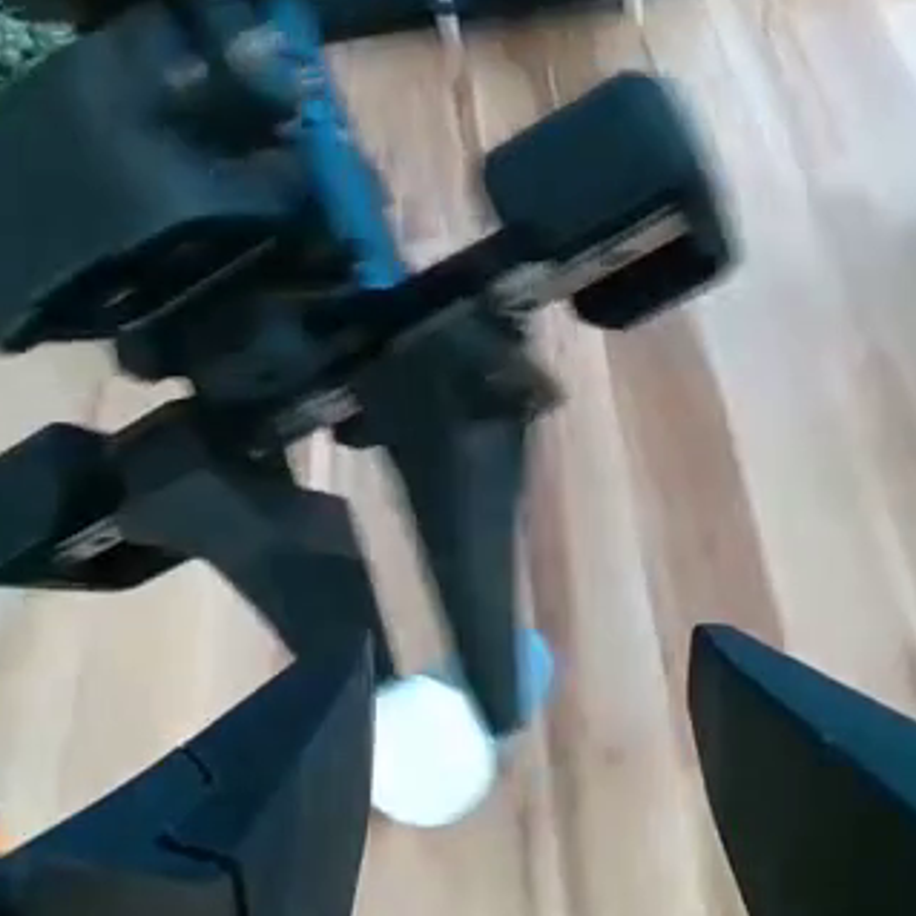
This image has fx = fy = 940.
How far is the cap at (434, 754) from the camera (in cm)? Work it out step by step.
Real size ≈ 3.0 cm
Edges: (432, 826), (438, 679)
Size in the image = √((438 − 432)² + (826 − 679)²) = 147 px
Depth = focal length × real size ÷ size in the image = 940 × 3.0 ÷ 147 = 19.2 cm
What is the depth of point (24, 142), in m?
0.150
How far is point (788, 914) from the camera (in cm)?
8.2
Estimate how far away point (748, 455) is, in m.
0.373
